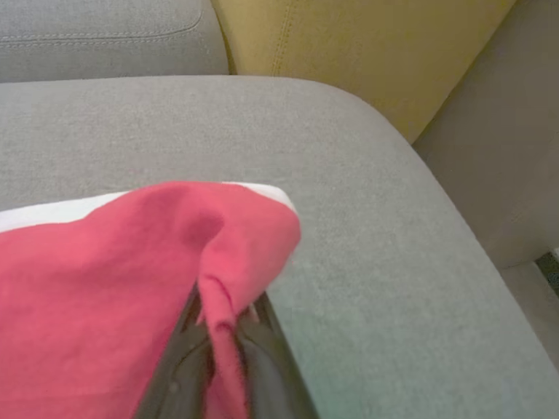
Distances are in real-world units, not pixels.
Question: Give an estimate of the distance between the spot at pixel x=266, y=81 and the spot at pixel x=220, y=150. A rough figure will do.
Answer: The straight-line distance between the spot at pixel x=266, y=81 and the spot at pixel x=220, y=150 is 5 inches.

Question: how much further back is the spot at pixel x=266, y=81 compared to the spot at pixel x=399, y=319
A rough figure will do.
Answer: Seen from the camera, the spot at pixel x=266, y=81 lies further off than the spot at pixel x=399, y=319 by about 5 inches.

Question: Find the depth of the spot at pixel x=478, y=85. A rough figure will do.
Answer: The z-distance from the camera to the spot at pixel x=478, y=85 is 21 inches.

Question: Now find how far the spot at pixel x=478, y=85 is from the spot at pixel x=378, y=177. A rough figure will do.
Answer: The distance from the spot at pixel x=378, y=177 to the spot at pixel x=478, y=85 is 14 inches.

